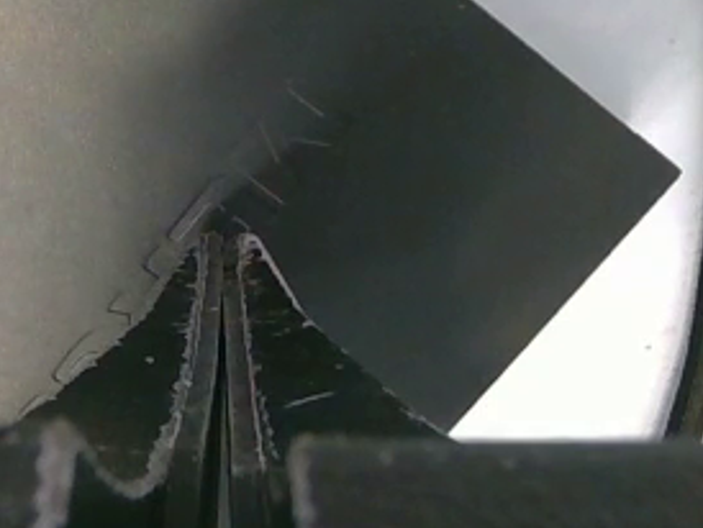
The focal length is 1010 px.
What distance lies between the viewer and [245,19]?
0.508ft

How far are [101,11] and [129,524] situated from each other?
0.122m

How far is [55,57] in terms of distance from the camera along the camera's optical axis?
0.503 feet

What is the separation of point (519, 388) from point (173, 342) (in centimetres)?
11.6

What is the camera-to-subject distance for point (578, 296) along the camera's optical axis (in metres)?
0.199

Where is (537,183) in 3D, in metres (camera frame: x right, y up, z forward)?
(0.031, 0.014, 0.173)

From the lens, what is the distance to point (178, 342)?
0.101 m

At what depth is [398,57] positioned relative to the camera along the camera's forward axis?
16.1 centimetres

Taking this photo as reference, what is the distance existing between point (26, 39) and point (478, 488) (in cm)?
13.6

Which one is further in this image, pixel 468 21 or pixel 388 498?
pixel 468 21

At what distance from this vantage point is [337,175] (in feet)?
0.543

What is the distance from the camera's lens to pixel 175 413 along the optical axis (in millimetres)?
83

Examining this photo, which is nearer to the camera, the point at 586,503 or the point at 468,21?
the point at 586,503

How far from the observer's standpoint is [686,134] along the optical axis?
0.190m

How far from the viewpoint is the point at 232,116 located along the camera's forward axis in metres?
0.160

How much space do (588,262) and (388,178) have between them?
0.039 m

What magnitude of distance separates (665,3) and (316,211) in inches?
2.90

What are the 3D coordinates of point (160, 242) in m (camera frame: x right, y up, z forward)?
(-0.032, 0.004, 0.165)

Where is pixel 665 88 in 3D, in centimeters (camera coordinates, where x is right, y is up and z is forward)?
(5.7, 3.2, 18.7)

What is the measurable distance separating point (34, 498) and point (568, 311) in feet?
0.571

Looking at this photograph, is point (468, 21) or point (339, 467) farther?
point (468, 21)
